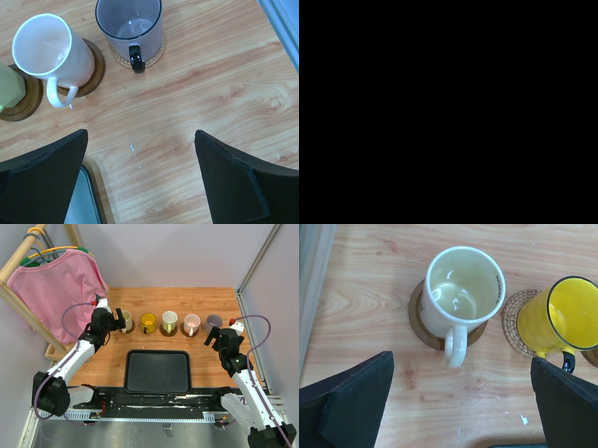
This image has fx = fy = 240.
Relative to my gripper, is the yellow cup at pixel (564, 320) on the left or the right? right
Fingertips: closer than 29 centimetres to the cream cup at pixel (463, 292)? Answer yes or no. Yes.
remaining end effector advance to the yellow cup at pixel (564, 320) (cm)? 15.6
